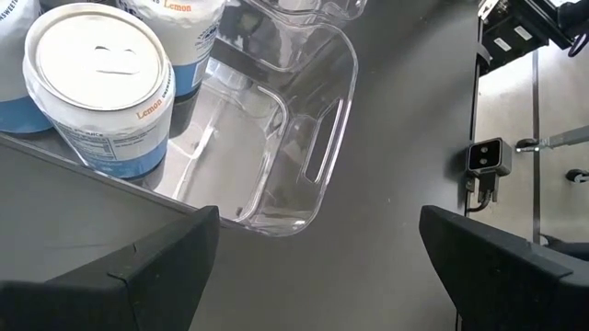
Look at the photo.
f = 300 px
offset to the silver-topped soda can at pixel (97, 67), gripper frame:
Left by 4.1 inches / up by 2.1 inches / forward by 1.9 inches.
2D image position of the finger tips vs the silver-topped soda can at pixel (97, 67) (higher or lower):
Lower.
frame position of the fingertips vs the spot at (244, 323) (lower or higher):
Higher.
